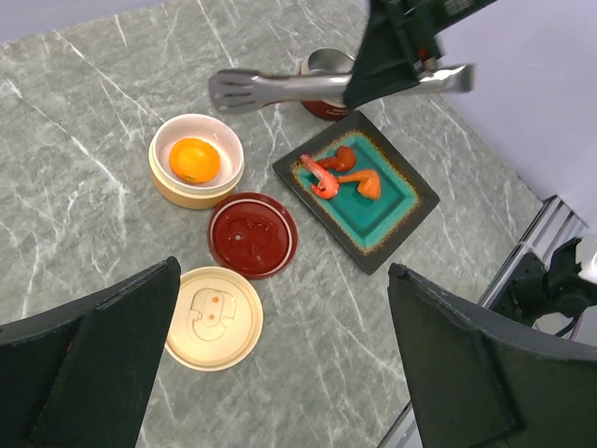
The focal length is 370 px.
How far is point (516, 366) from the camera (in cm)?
6.3
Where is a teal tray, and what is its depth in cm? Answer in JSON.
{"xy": [369, 228], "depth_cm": 54.6}
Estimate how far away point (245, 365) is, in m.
0.42
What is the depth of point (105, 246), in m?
0.42
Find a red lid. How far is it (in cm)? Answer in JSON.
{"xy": [252, 229], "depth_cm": 48.6}
